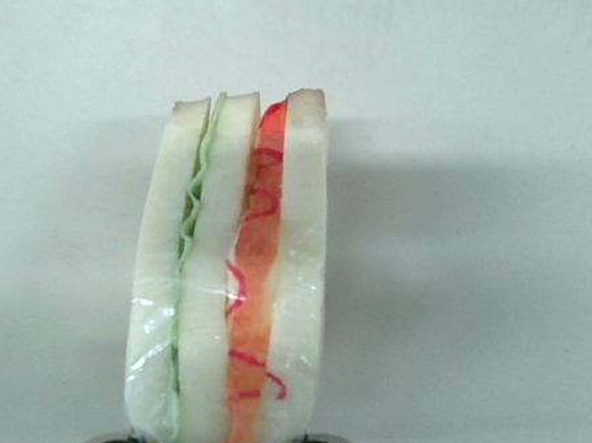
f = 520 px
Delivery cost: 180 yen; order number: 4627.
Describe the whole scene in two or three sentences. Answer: A sandwich with white layers, a wavy green layer and an orange-red layer stands out against a plain pale background. It has a shiny clear wrapping, and dark gripper tips are just visible at the bottom edge.
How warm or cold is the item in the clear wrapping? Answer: I can't tell its temperature from the photo.
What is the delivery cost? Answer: The delivery cost is 180 yen.
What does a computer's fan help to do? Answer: It helps keep the computer's parts cool.
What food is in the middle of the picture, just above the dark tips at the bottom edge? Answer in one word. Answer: Sandwich
What's the z-distance of the wrapped sandwich seen at (236, 279) from the camera? Round it. Answer: Roughly 12 centimetres.
